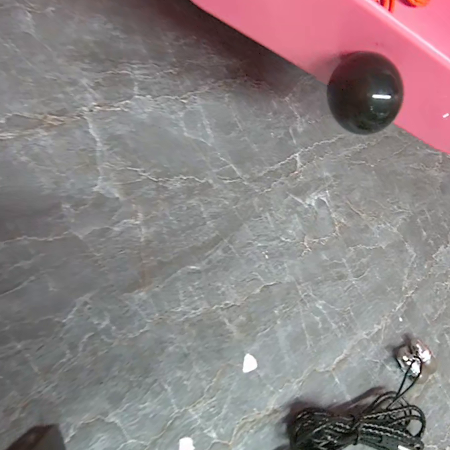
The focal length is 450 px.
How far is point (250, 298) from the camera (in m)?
0.254
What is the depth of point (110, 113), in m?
0.248
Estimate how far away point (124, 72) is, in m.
0.263
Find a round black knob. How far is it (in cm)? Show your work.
Position in the image: (366, 87)
Edge pixels: (327, 93), (402, 93)
Size in pixels = 402 - 327 = 75 px
Actual size ~ 2.9 cm
Distance from the camera = focal length * actual size / size in pixels = 450 * 2.9 / 75 = 17.4 cm
